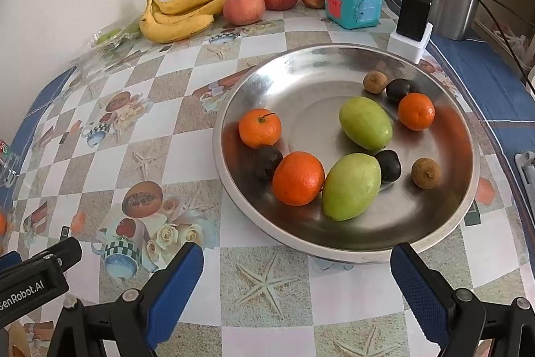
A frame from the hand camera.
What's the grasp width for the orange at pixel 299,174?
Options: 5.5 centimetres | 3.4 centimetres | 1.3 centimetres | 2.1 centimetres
3.4 centimetres
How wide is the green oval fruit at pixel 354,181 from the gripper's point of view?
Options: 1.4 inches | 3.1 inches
1.4 inches
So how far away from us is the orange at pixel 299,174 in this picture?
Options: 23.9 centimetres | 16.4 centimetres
16.4 centimetres
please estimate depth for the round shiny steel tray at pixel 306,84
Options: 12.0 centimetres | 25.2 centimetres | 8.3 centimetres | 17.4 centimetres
25.2 centimetres
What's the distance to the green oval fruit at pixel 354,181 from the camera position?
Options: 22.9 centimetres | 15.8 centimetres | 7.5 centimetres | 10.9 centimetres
15.8 centimetres
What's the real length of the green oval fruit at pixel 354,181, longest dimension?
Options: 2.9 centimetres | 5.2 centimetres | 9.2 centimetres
5.2 centimetres
